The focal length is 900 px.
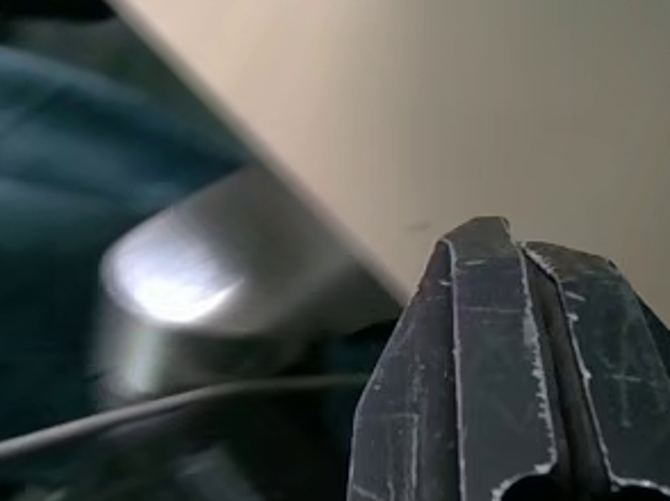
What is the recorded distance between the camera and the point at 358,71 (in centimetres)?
20.7

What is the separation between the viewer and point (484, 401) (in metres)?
0.064

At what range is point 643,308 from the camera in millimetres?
74

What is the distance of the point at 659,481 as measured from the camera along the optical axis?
59 mm

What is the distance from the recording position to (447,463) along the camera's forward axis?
6.2 centimetres

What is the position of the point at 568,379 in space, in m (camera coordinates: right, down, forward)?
(0.018, 0.010, 0.068)

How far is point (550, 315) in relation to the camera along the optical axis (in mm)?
73

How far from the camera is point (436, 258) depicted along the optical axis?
3.31 inches

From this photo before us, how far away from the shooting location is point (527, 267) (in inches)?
3.04

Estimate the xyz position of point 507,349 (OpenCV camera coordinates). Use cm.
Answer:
(1.3, 0.8, 6.8)

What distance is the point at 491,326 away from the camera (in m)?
0.070
